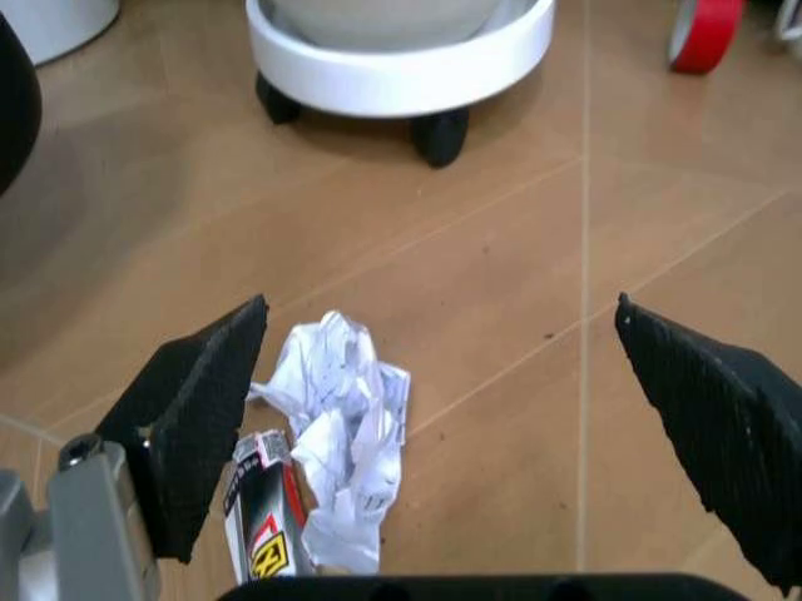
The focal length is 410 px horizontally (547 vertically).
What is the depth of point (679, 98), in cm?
55.3
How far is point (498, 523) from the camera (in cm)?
26.9
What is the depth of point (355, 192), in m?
0.464
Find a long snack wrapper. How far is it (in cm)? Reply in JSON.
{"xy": [263, 507], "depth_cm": 25.6}
